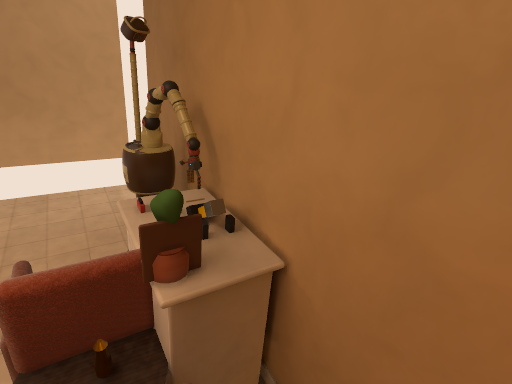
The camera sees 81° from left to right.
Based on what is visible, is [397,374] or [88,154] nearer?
[397,374]

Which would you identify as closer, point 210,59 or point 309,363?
point 309,363

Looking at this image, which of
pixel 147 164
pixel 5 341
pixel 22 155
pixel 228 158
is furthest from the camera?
pixel 22 155

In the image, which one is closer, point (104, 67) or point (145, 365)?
point (145, 365)

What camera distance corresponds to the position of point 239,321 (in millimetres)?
1519

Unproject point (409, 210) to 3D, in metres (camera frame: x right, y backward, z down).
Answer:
(0.469, -0.914, 0.057)

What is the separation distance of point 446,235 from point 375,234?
0.768 ft

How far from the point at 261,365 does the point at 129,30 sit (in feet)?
7.81

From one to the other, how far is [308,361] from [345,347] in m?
0.33

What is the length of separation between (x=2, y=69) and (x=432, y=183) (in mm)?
5653

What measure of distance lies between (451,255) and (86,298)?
1423 millimetres

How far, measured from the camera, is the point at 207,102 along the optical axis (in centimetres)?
204.5

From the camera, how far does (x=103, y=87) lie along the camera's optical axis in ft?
16.50

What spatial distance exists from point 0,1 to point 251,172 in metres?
4.82

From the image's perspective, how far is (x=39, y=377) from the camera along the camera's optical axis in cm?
131.0

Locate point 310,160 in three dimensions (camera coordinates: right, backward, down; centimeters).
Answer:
(22.9, -125.7, -13.2)

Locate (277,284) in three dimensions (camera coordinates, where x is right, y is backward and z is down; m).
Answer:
(0.117, -1.621, 0.502)

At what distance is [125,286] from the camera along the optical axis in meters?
1.41

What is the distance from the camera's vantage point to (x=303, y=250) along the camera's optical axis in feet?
4.55

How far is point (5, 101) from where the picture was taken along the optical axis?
443.6cm

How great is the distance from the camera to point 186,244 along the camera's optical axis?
1.29 meters

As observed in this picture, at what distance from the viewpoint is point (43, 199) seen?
3.85 metres

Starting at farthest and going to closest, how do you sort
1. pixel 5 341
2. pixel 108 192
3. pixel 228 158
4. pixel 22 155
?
pixel 22 155, pixel 108 192, pixel 228 158, pixel 5 341
